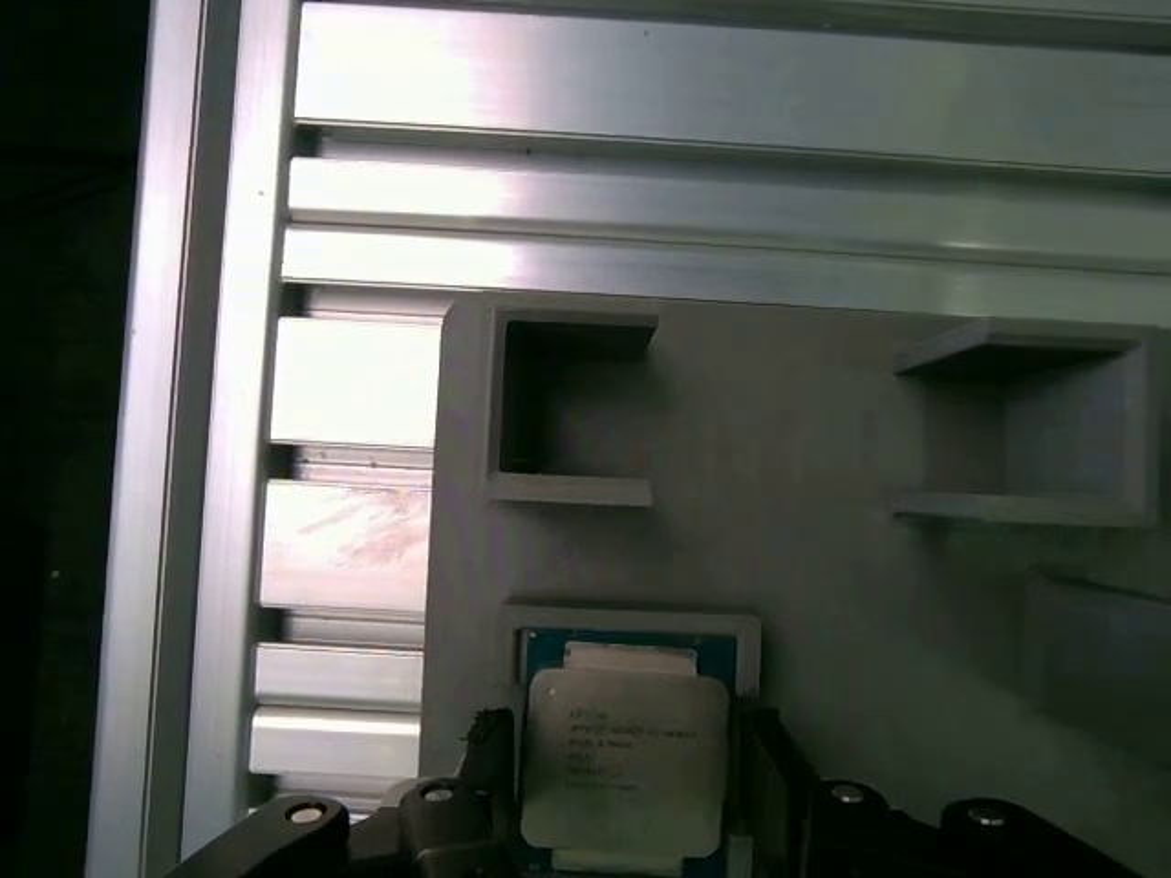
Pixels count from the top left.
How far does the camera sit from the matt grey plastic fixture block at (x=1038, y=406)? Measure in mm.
Roughly 157 mm.
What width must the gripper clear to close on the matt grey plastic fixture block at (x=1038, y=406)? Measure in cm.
That'd be about 4.6 cm.
